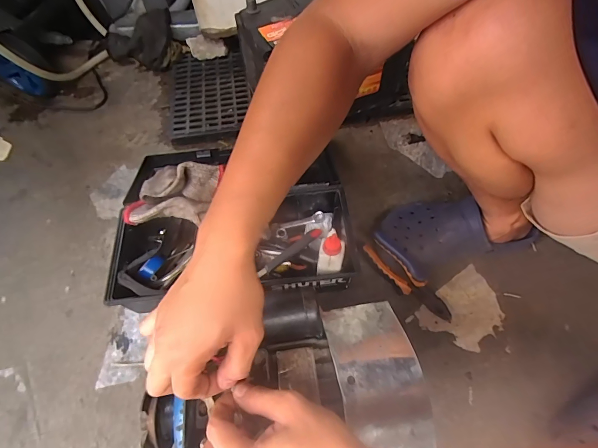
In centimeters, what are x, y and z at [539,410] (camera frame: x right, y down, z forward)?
(34.4, 26.8, 48.3)

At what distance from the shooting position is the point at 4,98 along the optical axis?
0.853 m

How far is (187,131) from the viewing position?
758mm

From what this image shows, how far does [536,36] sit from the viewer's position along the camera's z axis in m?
0.226

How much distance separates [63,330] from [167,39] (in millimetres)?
715

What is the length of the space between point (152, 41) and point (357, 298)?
798mm

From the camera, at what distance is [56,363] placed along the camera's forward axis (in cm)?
52.9

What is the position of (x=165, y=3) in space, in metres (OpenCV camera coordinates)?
(-0.369, -0.611, 0.934)

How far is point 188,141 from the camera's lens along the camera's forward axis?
29.59 inches

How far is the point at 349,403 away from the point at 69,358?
454mm

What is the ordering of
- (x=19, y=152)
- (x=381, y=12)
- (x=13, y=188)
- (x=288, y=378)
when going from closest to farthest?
(x=381, y=12)
(x=288, y=378)
(x=13, y=188)
(x=19, y=152)

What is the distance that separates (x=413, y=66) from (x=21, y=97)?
99.0cm

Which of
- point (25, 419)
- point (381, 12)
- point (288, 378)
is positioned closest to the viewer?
point (381, 12)

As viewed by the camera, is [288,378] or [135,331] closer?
[288,378]

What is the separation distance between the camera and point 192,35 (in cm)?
87.8

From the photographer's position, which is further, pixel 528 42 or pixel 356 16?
pixel 356 16

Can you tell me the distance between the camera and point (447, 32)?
261 mm

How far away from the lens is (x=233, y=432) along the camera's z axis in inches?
10.63

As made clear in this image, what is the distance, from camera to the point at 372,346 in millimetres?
379

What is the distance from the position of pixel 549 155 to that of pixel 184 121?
70.6 cm

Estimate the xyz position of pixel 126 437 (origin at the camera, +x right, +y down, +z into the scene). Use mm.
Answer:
(-247, 305, 483)

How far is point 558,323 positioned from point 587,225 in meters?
0.257
